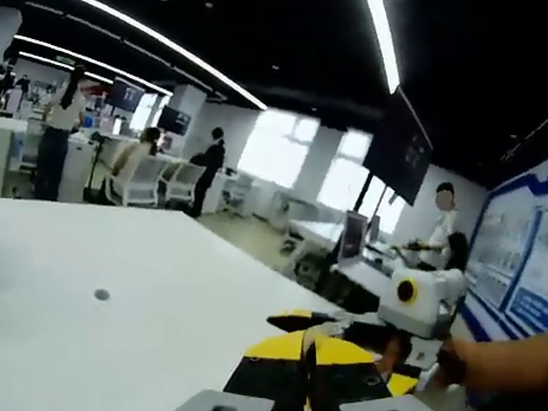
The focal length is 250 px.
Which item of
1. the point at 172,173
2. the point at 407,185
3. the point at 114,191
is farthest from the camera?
the point at 172,173

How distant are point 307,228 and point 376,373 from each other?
2226 millimetres

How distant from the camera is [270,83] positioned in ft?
13.78

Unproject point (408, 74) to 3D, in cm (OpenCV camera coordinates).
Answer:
(144.8, -150.4, 222.7)

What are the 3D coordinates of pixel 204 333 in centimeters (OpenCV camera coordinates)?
(-16.0, 27.3, 48.1)

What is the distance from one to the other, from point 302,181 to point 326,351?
183.82 inches

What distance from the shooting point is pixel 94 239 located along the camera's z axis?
613mm

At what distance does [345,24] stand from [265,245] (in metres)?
2.98

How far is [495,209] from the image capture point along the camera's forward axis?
261.4 centimetres

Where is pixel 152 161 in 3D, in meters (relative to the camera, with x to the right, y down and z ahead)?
(-1.193, -0.424, 2.208)

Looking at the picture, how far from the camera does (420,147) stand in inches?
40.39

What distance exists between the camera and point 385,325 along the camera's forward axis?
9.27 inches

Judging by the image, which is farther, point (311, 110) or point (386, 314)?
point (311, 110)

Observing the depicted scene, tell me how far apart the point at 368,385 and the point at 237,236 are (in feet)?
11.36

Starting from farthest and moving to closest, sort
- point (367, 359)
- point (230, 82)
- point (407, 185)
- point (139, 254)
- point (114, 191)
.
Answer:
1. point (230, 82)
2. point (114, 191)
3. point (407, 185)
4. point (139, 254)
5. point (367, 359)

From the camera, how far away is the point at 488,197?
10.258ft

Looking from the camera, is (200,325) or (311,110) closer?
(200,325)

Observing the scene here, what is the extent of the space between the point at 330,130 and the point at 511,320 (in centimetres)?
427.6

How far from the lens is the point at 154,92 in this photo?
17.432 feet

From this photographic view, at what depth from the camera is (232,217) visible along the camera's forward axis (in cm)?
438.1

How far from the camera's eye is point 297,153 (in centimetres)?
482.3

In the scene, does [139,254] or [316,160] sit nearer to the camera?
[139,254]

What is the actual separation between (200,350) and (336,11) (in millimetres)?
2674
